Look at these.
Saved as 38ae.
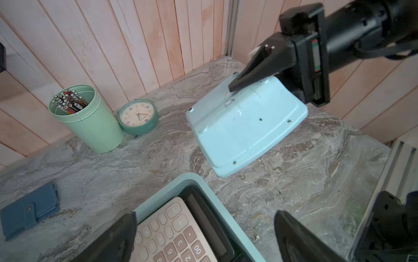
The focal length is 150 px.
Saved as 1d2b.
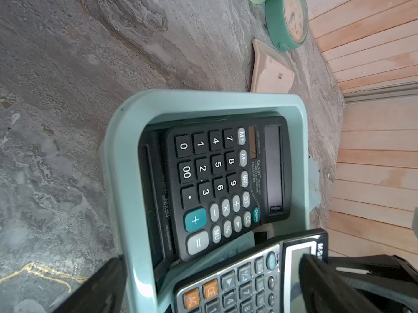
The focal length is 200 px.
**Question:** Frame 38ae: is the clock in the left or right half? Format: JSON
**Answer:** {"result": "left"}

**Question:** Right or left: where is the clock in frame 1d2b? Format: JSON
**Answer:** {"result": "right"}

